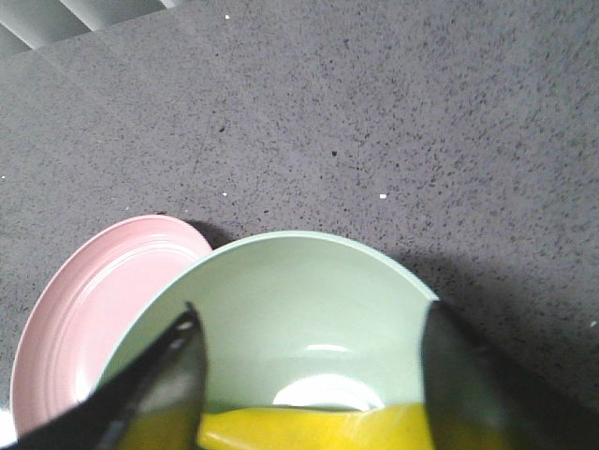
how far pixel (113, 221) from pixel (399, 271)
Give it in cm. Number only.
34.3

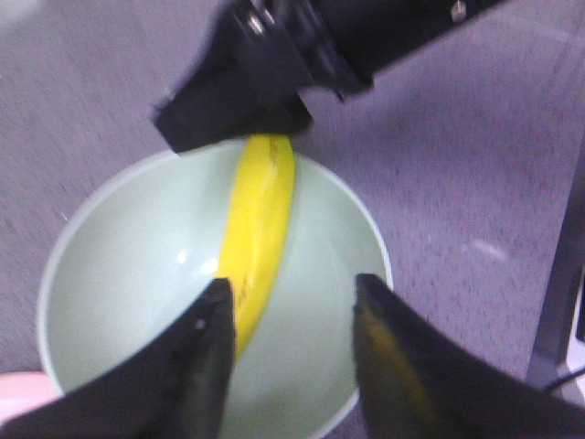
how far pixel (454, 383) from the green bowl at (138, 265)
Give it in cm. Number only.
28.2

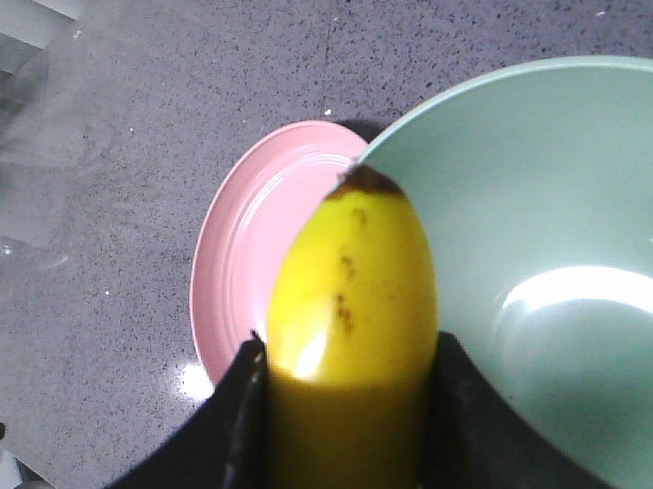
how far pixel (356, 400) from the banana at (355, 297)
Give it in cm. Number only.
1.7

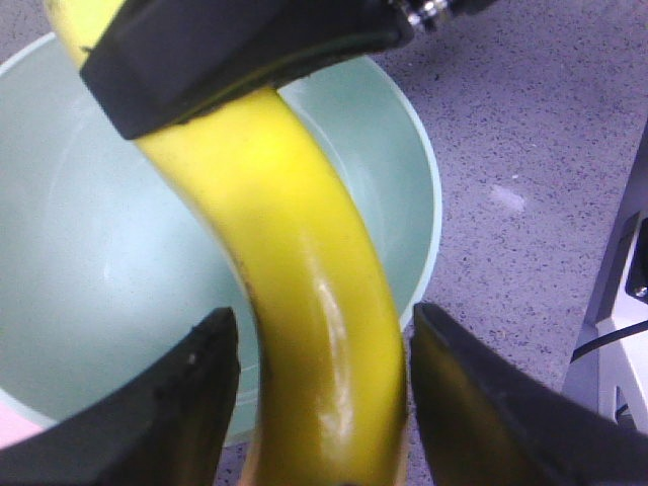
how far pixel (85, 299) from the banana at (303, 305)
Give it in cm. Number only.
16.6

